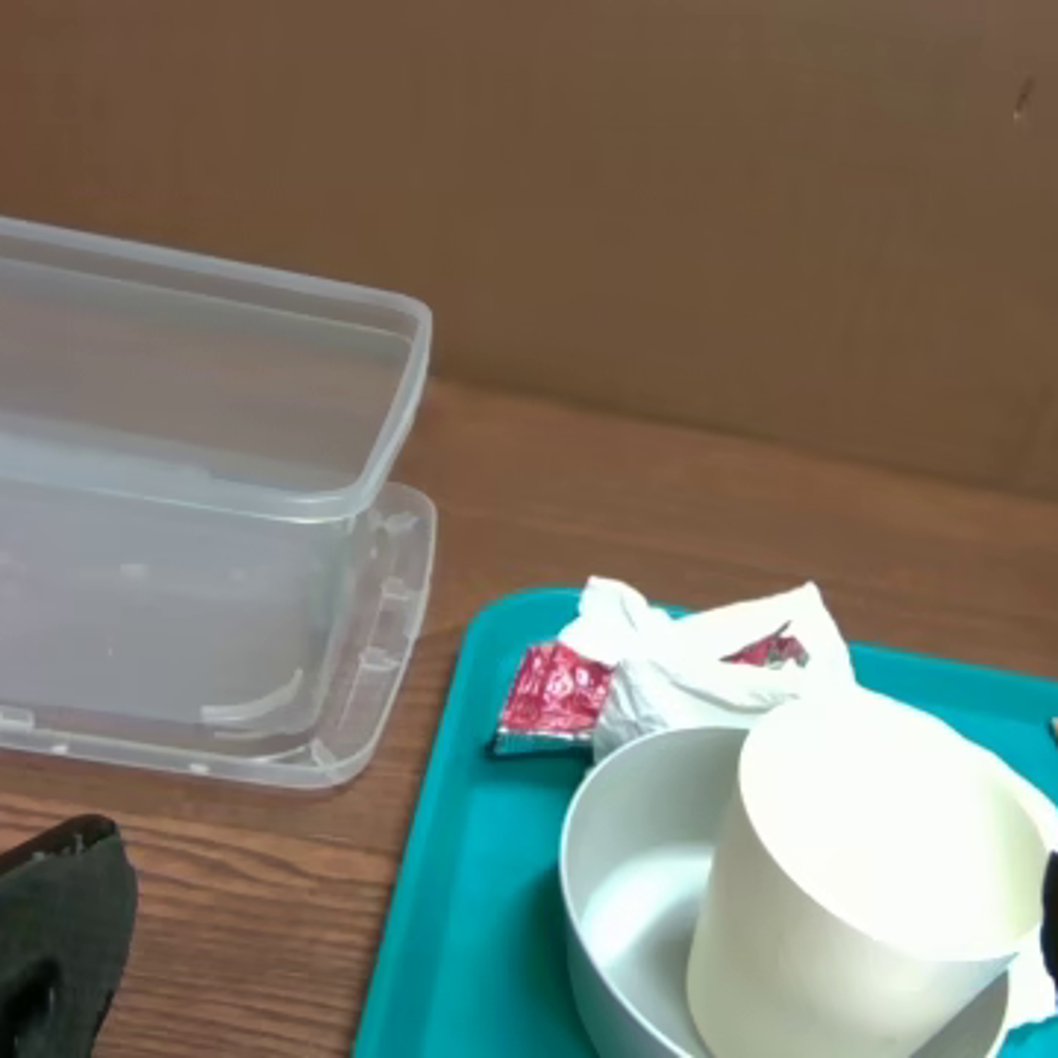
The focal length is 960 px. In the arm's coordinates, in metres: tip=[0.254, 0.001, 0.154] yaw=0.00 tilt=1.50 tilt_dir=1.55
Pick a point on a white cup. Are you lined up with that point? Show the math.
White cup: at (874, 883)
Where the gripper would land if lowered vertically: below the image
Error right in the image ≈ 0.077 m
Error up in the image ≈ 0.072 m
Image right, in the arm's axes = (cos(yaw), sin(yaw)) = (cos(0.00), sin(0.00)) = (1.000, 0.000)
Image up, in the arm's axes = (-sin(yaw), cos(yaw)) = (0.000, 1.000)
Move = error right * image right + error up * image up = 0.077 * (1.000, 0.000) + 0.072 * (0.000, 1.000) = (0.077, 0.072) m
Goal = tip + move = (0.254, 0.001) + (0.077, 0.072) = (0.331, 0.073) m
Distance to move = sqrt(0.077^2 + 0.072^2) = 0.105 m
Lined up (within 0.02 m)? 0.105 >= 0.02, so no
